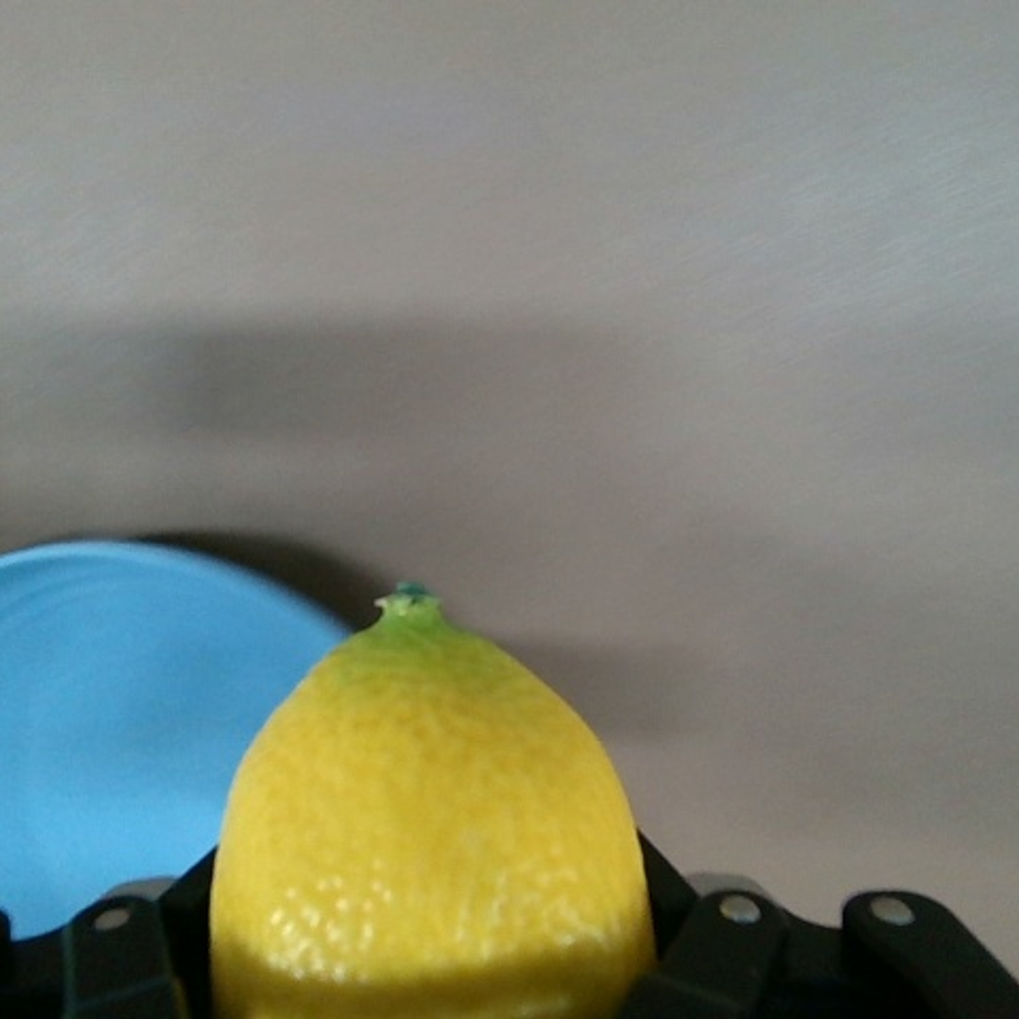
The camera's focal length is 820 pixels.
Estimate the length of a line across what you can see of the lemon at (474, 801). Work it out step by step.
Actual size ≈ 5.2 cm
Endpoints: (228, 801), (627, 801)
Apparent size = 627 − 228 = 399 px
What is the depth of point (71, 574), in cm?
21.4
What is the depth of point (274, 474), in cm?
22.1
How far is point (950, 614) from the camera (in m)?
0.211
